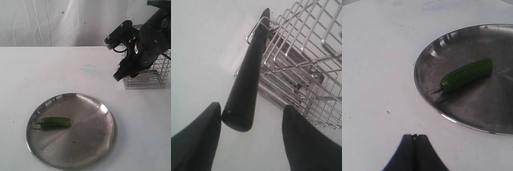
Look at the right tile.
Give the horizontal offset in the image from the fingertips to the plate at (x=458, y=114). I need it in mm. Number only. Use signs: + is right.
+60

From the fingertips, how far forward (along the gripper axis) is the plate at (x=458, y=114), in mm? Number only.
173

